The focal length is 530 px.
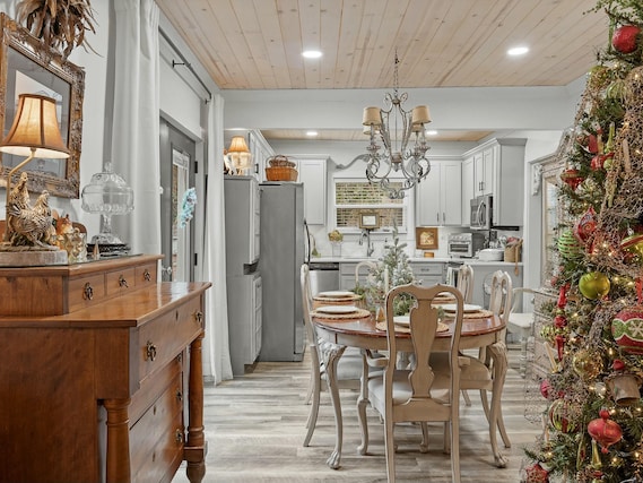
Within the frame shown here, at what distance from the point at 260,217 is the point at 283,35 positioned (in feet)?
6.94

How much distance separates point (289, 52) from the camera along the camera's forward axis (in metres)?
3.87

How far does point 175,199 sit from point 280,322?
1823 millimetres

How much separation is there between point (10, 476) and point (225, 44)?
304 cm

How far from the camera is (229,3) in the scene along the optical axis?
3.06 m

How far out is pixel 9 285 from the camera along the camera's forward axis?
4.75 feet

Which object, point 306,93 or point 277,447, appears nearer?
point 277,447

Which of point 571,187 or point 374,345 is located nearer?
point 571,187

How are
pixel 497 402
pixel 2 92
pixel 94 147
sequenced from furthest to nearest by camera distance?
pixel 497 402 → pixel 94 147 → pixel 2 92

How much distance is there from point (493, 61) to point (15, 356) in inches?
149

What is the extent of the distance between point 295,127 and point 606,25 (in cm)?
271

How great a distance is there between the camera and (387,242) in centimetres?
735

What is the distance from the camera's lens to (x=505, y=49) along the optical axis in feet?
12.3

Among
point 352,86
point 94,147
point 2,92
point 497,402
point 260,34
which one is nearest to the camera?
point 2,92

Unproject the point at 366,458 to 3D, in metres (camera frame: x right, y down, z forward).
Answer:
(0.26, 1.23, 3.00)

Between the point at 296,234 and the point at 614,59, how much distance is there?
3.85 metres

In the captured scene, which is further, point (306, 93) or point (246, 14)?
point (306, 93)

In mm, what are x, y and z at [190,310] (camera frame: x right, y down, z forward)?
(-531, 280, 2156)

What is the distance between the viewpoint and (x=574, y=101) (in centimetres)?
466

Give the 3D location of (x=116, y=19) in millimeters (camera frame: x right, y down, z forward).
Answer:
(-1023, -1109, 2673)

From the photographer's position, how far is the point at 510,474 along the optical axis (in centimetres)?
277

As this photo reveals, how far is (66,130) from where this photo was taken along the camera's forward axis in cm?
215

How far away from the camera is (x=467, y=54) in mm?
3883
